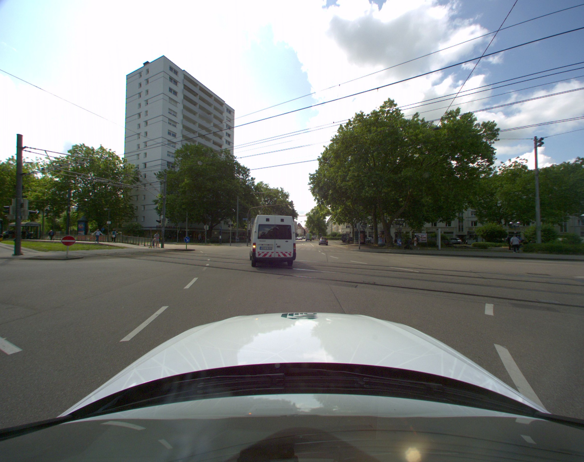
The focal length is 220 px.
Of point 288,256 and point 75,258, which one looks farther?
point 75,258

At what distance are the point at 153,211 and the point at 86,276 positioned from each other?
5495 centimetres

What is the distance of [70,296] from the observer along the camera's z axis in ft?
17.9

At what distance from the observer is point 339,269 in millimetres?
9227

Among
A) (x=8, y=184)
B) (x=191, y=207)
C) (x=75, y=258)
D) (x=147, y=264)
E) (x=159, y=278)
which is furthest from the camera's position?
(x=8, y=184)

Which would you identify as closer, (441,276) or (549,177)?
(441,276)

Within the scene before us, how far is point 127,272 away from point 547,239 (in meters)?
39.8

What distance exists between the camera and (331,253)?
1763cm

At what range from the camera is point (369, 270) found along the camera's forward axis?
29.8ft

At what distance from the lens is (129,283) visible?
6.73 meters

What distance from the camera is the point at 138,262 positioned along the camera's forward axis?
455 inches

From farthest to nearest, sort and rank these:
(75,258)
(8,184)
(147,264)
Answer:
1. (8,184)
2. (75,258)
3. (147,264)

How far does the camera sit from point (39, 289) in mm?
6092

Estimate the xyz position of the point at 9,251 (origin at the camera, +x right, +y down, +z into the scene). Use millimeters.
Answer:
(-22137, 1691, 16898)

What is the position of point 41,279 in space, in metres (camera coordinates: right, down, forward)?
(-8.76, 1.68, 7.52)

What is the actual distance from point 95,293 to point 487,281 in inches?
448

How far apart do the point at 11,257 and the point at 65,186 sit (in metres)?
48.8

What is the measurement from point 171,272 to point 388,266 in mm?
9440

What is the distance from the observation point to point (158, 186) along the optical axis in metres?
53.9

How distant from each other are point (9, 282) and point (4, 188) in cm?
6681

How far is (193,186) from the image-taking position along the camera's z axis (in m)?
41.6

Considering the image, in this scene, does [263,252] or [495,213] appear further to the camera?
[495,213]

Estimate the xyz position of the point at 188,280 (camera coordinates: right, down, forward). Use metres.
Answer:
(-3.48, 1.62, 7.04)
